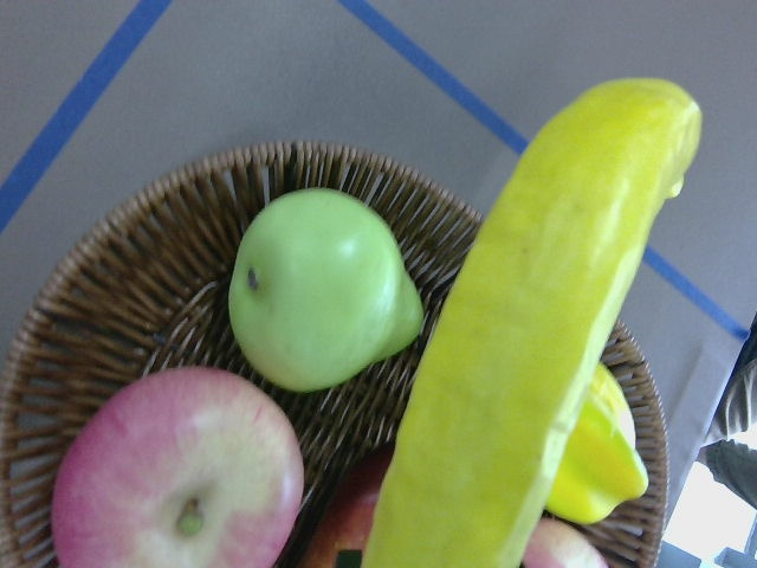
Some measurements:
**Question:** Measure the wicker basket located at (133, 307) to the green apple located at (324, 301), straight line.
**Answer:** Estimated: 8.2 cm.

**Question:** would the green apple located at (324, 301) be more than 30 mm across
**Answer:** Yes.

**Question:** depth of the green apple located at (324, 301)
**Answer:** Looks like 20.3 cm.

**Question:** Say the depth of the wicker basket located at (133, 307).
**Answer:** I'd estimate 22.2 cm.

